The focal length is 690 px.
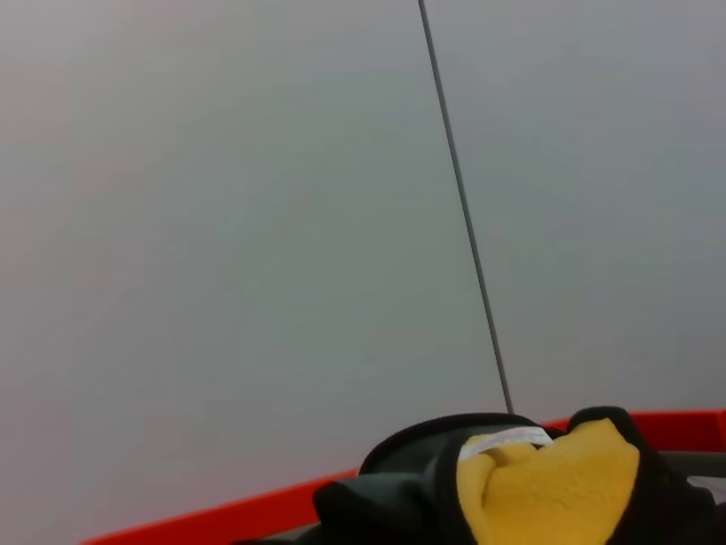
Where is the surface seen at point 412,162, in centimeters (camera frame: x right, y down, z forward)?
(4.4, -8.8, 53.8)

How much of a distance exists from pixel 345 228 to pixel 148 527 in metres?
0.25

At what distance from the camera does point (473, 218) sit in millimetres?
545

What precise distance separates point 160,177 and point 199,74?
0.274 feet

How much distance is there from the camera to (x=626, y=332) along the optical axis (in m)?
0.56

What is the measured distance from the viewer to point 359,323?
1.682 ft

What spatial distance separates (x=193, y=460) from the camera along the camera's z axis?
47.7 centimetres

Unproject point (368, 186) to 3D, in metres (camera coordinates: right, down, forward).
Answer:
(0.010, -0.068, 0.528)

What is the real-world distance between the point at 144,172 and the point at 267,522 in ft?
0.85

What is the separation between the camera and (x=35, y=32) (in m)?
0.49

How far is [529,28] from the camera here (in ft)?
1.86

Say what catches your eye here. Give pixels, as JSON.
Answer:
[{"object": "bunched towel", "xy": [545, 478]}]

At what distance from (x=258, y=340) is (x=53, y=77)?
0.23 metres

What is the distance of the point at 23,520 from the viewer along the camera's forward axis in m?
0.45

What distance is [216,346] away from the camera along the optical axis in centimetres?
48.9
